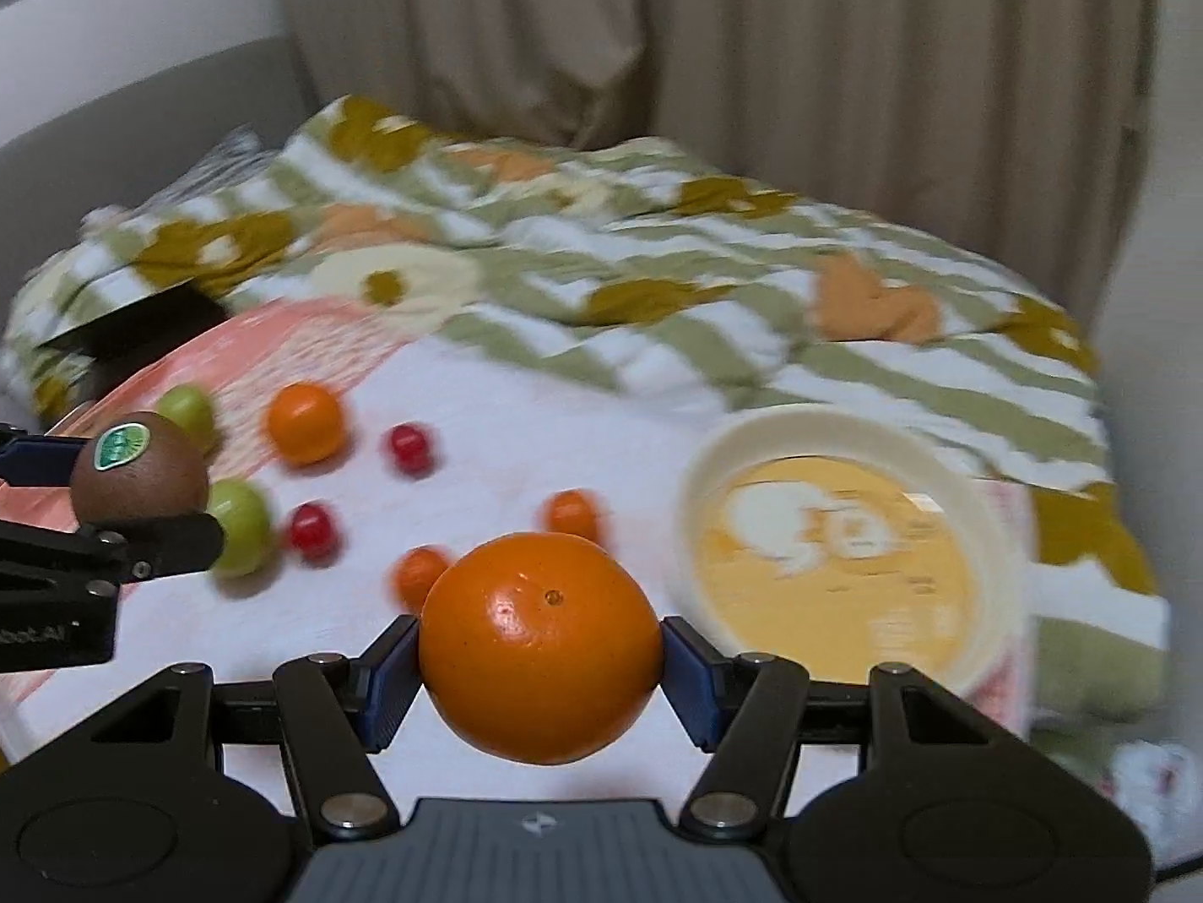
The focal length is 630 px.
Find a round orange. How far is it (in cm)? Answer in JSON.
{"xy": [539, 639], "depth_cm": 11.6}
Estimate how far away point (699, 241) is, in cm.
94.9
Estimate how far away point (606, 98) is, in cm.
119.3
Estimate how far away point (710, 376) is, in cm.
68.5
